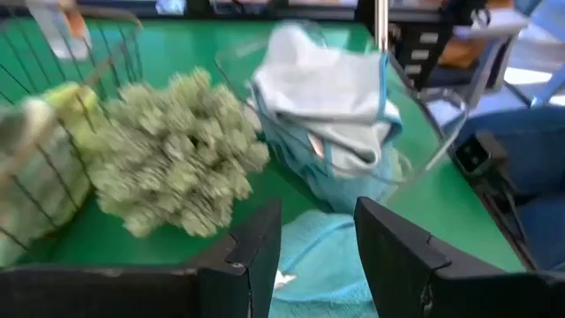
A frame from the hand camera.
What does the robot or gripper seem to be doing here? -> Picking up or sorting cloths
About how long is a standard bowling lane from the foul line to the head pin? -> About 18 metres (60 feet)
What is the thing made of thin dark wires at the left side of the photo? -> A wire basket
The spot at 208,63 vs the spot at 321,223: is the first one farther from the camera? Return a boolean. -> true
Distance between the spiky grey-green ball at 168,151 and the spot at 551,208 please
(in inches) Just the number. -> 24.0
Checking: how far is the spot at 297,108 from my camera right now? (in inches) Just the number. -> 11.3
From the camera's point of view, which is nearer: the spot at 242,26 or the spiky grey-green ball at 168,151? -> spiky grey-green ball at 168,151
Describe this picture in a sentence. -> A dark two-fingered gripper is over a green surface with blue and white cloths, a bushy grey-green object and a wire basket.
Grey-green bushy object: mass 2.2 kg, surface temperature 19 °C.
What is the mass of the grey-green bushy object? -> The grey-green bushy object has a mass of 2.2 kg.
